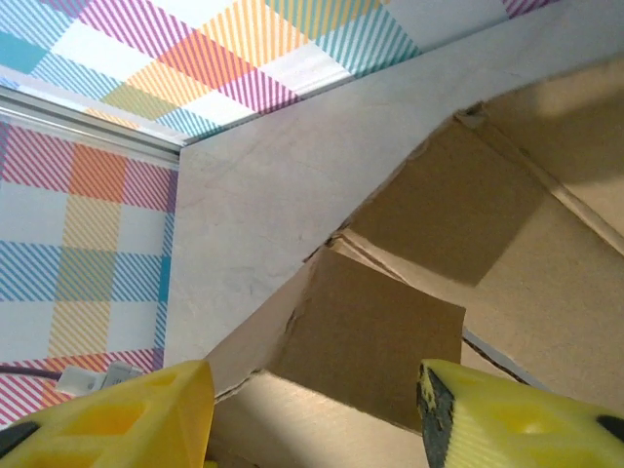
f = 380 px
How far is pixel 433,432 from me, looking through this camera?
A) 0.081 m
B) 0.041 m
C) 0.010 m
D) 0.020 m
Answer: A) 0.081 m
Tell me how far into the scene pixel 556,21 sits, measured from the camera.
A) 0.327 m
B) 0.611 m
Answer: A) 0.327 m
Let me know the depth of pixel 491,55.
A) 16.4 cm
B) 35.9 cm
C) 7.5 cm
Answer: B) 35.9 cm
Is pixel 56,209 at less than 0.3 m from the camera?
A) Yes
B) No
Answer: B) No
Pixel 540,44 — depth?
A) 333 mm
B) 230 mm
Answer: A) 333 mm
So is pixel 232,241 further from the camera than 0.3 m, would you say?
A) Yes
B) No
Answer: A) Yes
